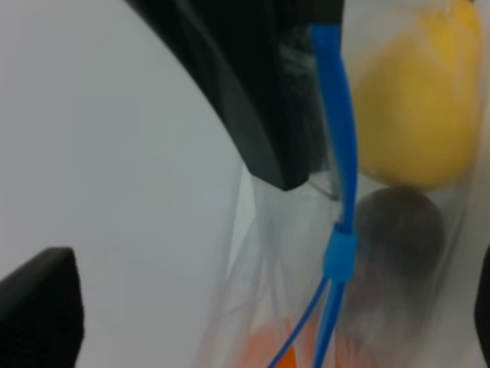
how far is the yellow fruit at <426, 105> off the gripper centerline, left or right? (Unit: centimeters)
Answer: Estimate: 5.7 cm right.
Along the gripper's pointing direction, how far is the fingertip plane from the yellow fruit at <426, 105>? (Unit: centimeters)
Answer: Approximately 9.9 cm.
